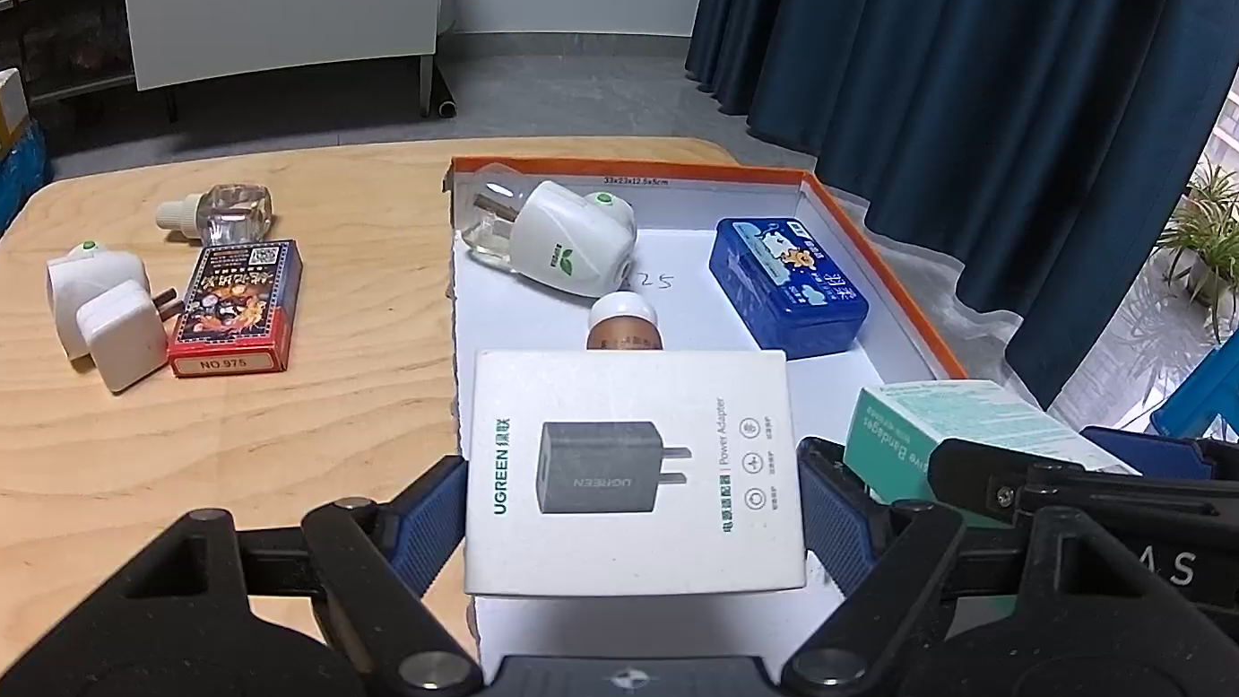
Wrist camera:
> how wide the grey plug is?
Approx. 2.7 centimetres.
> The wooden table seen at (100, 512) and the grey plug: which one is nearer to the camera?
The grey plug.
